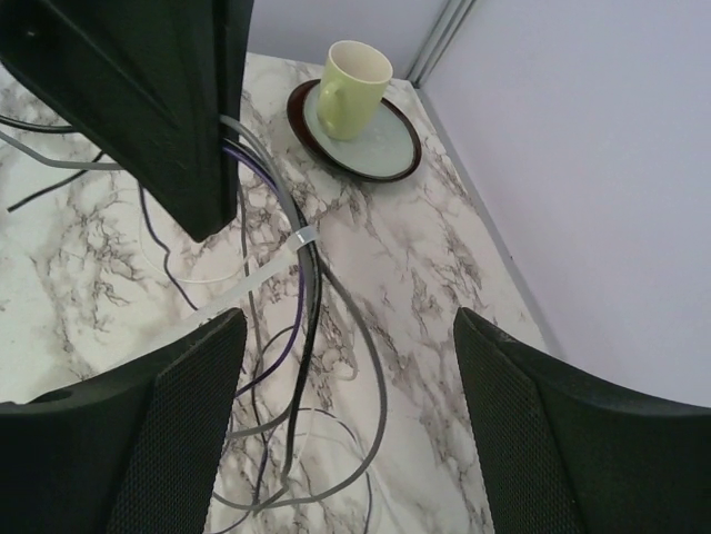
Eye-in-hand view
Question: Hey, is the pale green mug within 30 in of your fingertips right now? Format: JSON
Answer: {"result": true}

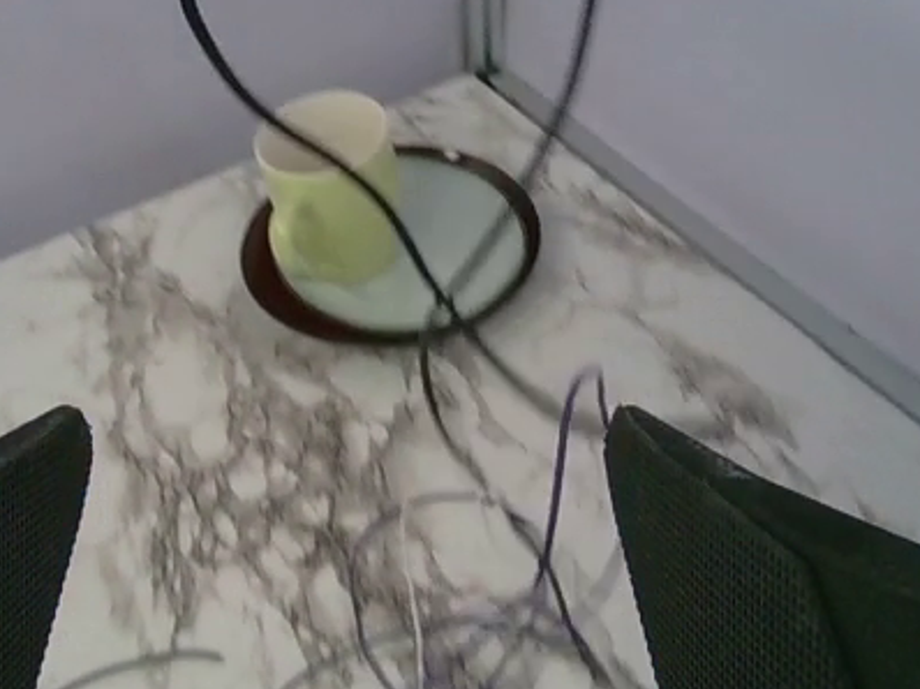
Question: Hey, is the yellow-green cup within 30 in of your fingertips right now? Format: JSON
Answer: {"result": true}

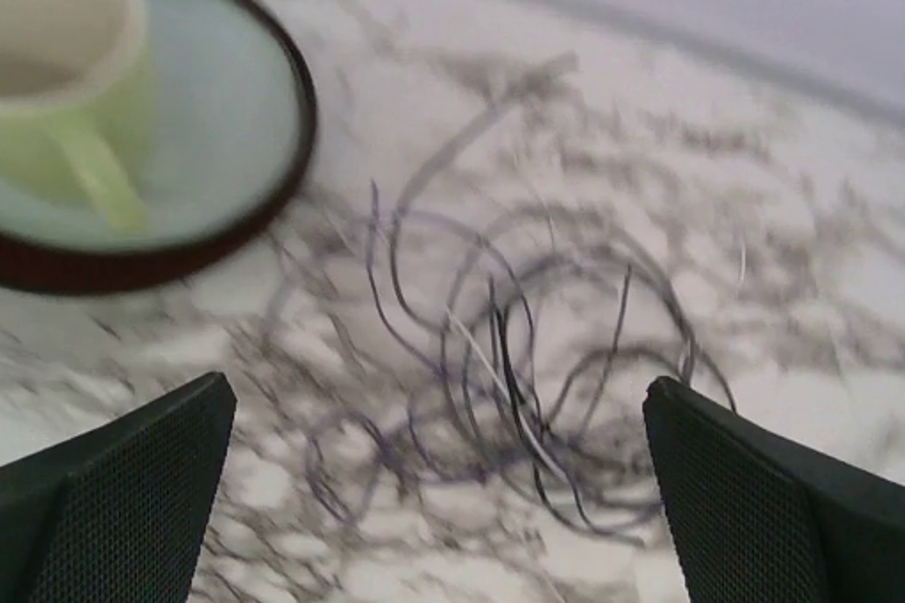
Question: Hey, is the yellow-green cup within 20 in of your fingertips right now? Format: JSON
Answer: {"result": true}

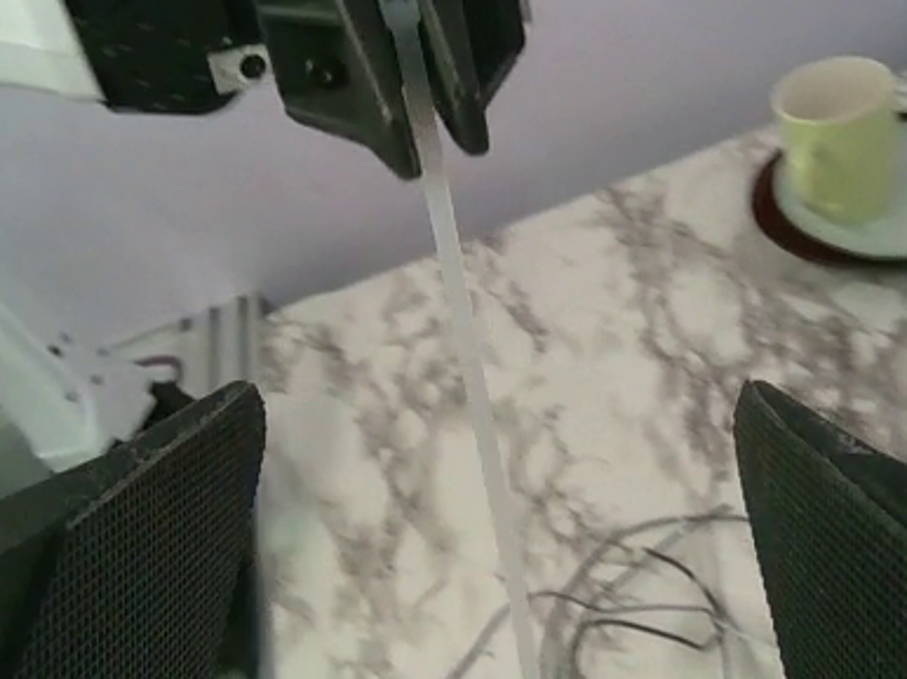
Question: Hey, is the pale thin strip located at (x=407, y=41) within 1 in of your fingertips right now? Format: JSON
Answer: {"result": false}

